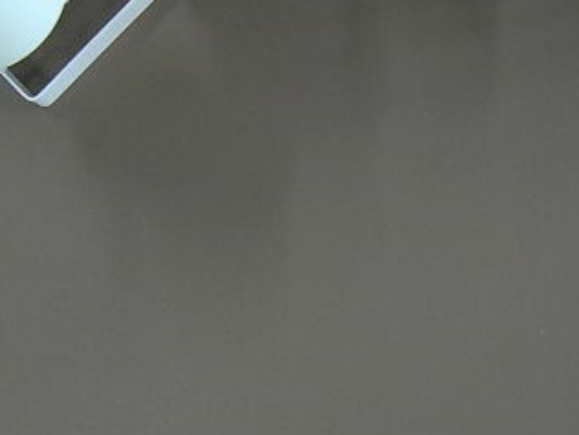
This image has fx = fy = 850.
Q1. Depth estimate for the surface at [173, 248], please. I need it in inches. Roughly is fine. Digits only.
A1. 17

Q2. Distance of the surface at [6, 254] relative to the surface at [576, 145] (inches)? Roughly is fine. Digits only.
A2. 11

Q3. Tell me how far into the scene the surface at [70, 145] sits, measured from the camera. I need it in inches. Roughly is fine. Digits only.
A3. 18

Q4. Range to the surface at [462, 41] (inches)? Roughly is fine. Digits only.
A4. 16

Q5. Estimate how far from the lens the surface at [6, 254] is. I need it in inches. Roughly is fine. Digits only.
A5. 18

